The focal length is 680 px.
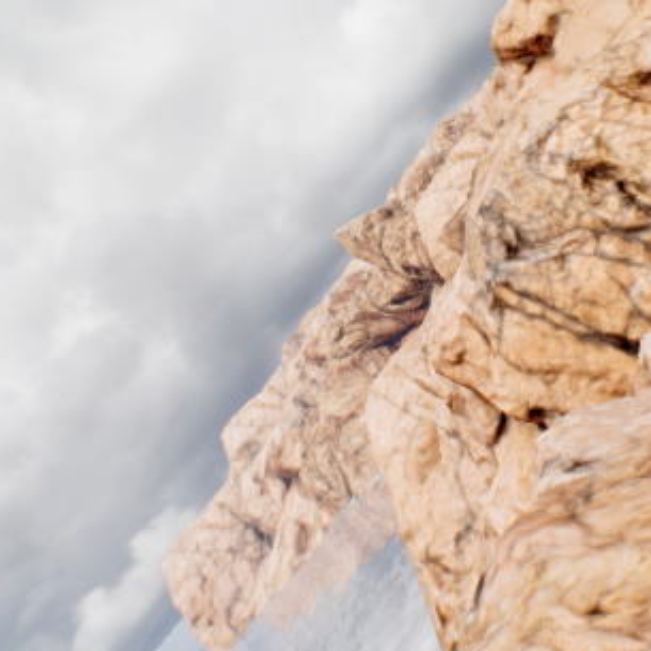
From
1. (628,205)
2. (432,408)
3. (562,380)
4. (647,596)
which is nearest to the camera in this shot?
(647,596)

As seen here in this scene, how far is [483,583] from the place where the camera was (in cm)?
2173

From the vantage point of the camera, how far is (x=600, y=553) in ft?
59.7

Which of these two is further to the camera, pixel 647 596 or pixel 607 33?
pixel 607 33

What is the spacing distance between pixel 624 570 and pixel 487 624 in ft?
13.8

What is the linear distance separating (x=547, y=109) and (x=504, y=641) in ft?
95.4

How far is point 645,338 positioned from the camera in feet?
94.8

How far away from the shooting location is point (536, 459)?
88.0 feet

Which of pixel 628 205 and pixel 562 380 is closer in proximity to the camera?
pixel 628 205

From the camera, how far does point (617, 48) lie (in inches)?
1453

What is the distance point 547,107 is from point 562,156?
3.92m

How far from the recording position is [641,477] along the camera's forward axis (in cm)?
2044

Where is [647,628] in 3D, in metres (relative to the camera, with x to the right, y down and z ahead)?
(7.03, 6.27, 15.71)

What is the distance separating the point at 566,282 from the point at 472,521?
33.0 meters

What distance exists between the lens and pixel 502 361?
41.6 metres

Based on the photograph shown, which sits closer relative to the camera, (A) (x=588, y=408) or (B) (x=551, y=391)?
(A) (x=588, y=408)

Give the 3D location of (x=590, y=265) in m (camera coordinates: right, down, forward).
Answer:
(14.20, -3.35, 35.33)

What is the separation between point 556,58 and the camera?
48.9 m

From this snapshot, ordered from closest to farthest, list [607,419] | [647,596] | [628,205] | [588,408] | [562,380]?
[647,596]
[607,419]
[588,408]
[628,205]
[562,380]

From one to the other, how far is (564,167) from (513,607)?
80.2 feet

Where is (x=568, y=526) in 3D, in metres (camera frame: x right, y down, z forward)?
(6.90, 5.31, 19.90)

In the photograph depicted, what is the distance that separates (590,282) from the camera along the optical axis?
117ft

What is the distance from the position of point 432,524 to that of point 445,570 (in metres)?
3.93
